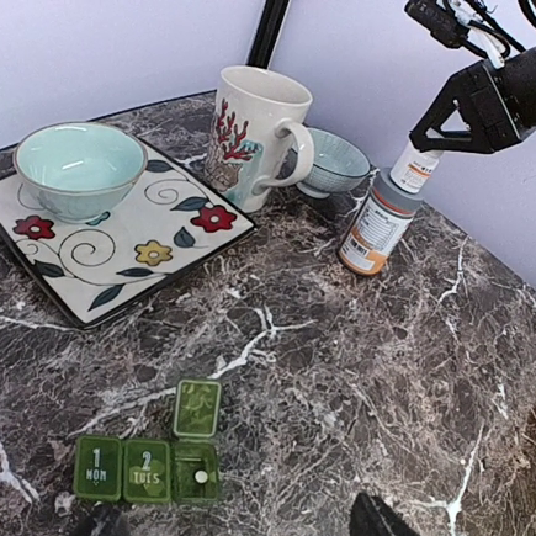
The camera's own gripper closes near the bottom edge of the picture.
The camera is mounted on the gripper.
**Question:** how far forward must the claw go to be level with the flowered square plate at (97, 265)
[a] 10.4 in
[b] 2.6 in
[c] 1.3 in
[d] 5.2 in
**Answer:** a

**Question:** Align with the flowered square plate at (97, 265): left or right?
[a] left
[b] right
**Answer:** a

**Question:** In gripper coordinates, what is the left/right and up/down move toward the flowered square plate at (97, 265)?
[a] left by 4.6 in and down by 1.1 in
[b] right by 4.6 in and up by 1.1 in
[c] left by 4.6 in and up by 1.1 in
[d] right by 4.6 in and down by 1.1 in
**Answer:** a

